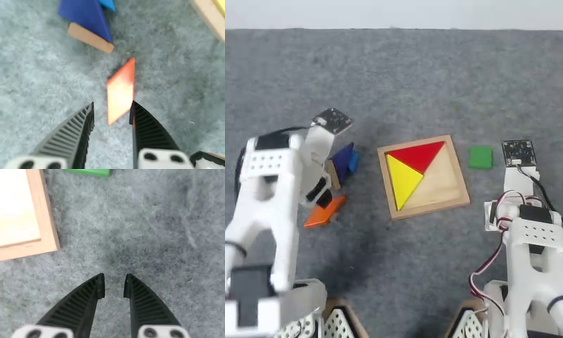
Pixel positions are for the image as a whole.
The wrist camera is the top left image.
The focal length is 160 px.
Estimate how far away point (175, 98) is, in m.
0.16
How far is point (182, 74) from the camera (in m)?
0.15
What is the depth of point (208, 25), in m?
0.13
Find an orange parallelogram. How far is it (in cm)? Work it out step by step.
Location: (121, 90)
Endpoints: (107, 91), (134, 91)
Size in the image = 134 - 107 = 27 px
Actual size: about 2.6 cm
Depth = focal length * actual size / size in the image = 160 * 2.6 / 27 = 15.4 cm
